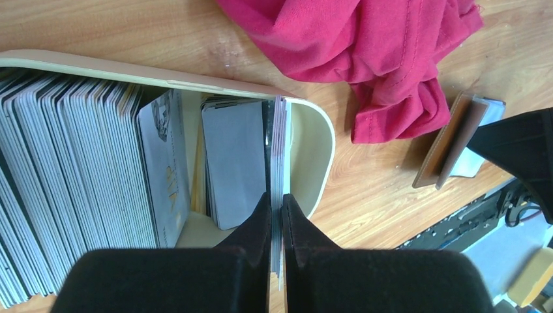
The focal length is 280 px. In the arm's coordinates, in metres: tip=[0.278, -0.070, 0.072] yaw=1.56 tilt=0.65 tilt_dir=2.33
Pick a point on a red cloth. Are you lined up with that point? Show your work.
Red cloth: at (373, 44)
Where the gripper would land, going straight down: (256, 169)
Gap right in the picture ≈ 0.052 m
Gap up in the picture ≈ 0.074 m
Picture right, in the arm's axes = (cos(yaw), sin(yaw)) = (cos(1.56), sin(1.56)) = (0.011, 1.000)
Picture up, in the arm's axes = (-sin(yaw), cos(yaw)) = (-1.000, 0.011)
Move = gap right × picture right + gap up × picture up = 0.052 × (0.011, 1.000) + 0.074 × (-1.000, 0.011) = (-0.073, 0.053) m
Goal = tip + move = (0.278, -0.070) + (-0.073, 0.053) = (0.205, -0.017) m
Length of the move = √((-0.073)² + 0.053²) = 0.090 m
Lined up (within 0.02 m)? 0.090 ≥ 0.02, so no
